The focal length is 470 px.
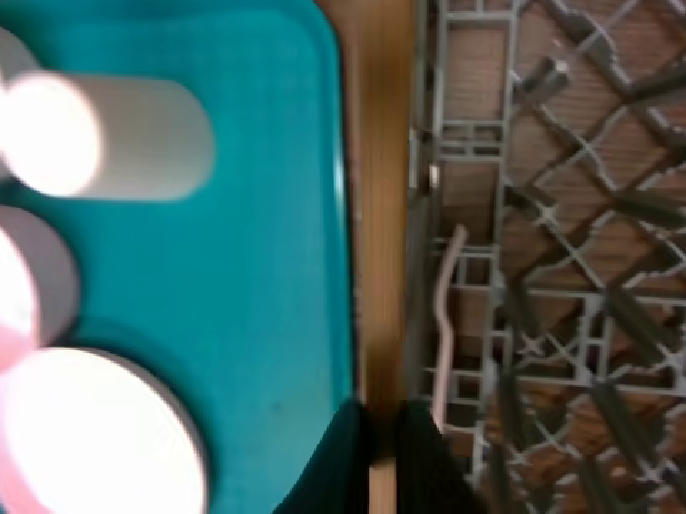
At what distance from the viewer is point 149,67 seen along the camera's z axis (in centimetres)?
29.6

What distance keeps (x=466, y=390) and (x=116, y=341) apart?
248 mm

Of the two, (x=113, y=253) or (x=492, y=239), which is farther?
(x=113, y=253)

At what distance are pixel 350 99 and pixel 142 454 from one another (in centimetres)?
29.7

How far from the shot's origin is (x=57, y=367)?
1.153ft

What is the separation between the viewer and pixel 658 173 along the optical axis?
0.23 metres

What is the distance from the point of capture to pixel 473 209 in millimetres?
256

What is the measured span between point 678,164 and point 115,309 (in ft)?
1.19

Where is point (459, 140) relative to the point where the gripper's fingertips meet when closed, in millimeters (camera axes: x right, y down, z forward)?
(56, -98, 152)

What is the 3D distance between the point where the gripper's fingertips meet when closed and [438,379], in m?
0.18

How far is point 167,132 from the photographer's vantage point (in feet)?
0.85

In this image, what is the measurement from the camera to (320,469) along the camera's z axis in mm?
65

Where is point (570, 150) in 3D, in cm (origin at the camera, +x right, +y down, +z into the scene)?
(12.3, -5.7, 23.9)

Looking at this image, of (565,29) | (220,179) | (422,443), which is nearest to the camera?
(422,443)

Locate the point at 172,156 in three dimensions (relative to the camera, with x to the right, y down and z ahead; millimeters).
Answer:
(-94, -56, 266)

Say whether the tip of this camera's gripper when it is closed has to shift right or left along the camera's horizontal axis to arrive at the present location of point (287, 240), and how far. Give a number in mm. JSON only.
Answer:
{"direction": "left", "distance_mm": 41}

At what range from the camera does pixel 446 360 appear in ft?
0.84

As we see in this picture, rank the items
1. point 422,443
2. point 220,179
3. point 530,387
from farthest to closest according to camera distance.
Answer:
point 220,179, point 530,387, point 422,443

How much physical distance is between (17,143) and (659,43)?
314mm

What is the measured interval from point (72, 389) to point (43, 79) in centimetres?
23.7

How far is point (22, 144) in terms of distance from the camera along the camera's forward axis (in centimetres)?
22.8

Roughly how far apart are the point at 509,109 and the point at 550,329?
126 millimetres

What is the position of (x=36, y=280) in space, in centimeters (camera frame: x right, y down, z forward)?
(-18.5, 1.4, 29.5)

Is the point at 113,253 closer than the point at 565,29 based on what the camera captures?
No

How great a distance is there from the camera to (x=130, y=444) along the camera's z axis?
0.36m

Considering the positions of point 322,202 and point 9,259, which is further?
point 9,259

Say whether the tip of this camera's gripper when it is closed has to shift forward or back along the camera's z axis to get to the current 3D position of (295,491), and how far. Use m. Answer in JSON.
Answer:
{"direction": "back", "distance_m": 0.035}
